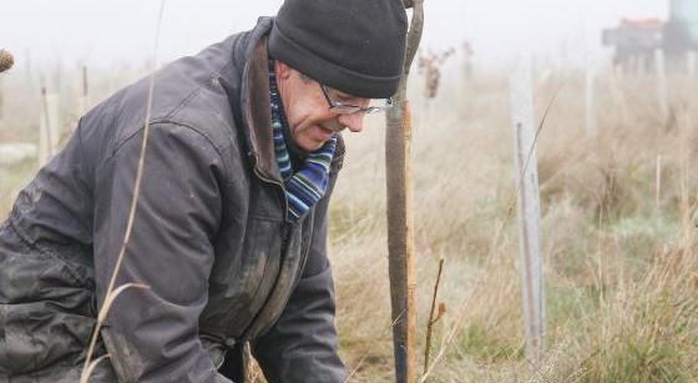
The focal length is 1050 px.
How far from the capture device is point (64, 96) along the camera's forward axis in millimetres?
20043

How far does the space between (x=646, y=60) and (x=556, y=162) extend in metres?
15.3

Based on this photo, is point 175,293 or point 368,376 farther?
point 368,376

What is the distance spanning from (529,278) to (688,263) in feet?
2.02

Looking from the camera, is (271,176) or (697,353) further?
(697,353)

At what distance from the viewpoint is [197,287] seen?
2.27 meters

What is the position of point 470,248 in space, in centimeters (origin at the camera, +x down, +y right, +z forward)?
(31, 65, 560)

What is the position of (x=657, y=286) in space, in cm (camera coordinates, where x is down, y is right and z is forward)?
(31, 100, 340)

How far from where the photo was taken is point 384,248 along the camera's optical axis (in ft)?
15.7

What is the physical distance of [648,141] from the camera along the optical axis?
28.5 feet

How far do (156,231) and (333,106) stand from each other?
1.65 ft

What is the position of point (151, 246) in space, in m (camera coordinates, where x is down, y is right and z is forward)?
(0.11, -0.41, 2.19)

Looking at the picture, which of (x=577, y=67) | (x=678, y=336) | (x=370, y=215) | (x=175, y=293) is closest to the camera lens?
(x=175, y=293)

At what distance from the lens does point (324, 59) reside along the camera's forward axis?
7.56 ft

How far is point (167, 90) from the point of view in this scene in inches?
90.6

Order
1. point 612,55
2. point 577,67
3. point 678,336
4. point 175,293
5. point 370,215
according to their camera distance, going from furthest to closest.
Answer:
1. point 612,55
2. point 577,67
3. point 370,215
4. point 678,336
5. point 175,293

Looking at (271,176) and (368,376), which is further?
(368,376)

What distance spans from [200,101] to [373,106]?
45 centimetres

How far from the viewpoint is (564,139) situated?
322 inches

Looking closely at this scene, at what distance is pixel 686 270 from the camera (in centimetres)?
365

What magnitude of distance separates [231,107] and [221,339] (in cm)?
62

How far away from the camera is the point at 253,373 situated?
333 centimetres

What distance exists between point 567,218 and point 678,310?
8.67ft
